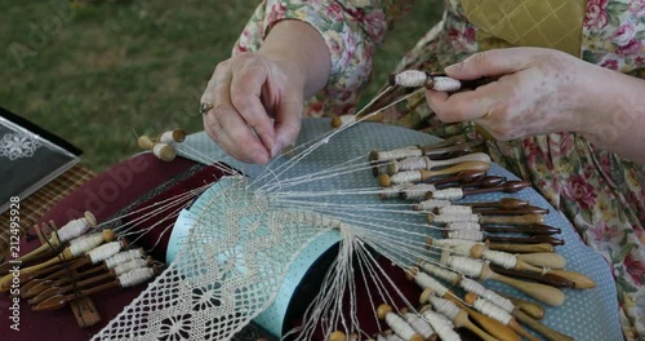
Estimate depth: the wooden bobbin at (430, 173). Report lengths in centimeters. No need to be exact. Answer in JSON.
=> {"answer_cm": 89}
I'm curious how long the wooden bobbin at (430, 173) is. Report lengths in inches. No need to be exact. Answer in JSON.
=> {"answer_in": 4}
